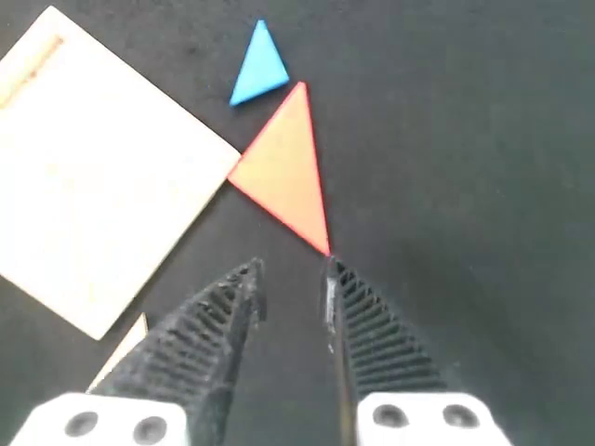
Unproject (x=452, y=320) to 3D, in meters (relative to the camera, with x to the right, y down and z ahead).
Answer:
(0.096, 0.062, 0.254)

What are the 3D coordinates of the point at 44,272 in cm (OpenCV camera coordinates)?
(-12.6, 2.9, 21.6)

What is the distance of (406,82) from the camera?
24.9 cm

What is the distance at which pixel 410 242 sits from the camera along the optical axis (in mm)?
249

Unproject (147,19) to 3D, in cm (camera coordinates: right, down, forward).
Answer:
(-7.7, -10.6, 22.7)

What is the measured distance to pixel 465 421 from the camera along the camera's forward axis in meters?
0.08

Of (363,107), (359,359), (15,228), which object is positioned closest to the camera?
(359,359)

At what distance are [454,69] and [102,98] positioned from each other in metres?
0.20

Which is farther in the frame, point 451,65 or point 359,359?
point 451,65

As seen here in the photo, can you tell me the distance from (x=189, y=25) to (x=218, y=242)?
0.391 feet

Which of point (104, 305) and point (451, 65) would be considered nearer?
point (104, 305)

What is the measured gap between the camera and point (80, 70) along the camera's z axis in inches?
8.64

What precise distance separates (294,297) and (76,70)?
167mm

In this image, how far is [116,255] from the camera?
0.723 feet

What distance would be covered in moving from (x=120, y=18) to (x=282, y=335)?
0.632 feet

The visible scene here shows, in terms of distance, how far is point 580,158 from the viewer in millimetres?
268

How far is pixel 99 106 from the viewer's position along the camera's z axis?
22.0 cm

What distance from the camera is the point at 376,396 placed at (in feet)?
0.26

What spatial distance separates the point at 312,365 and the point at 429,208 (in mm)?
114

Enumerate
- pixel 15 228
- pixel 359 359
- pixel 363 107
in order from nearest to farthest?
pixel 359 359
pixel 15 228
pixel 363 107

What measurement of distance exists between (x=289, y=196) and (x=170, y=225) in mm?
67

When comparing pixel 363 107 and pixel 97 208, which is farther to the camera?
pixel 363 107

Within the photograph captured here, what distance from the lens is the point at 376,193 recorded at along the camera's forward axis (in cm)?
24.6
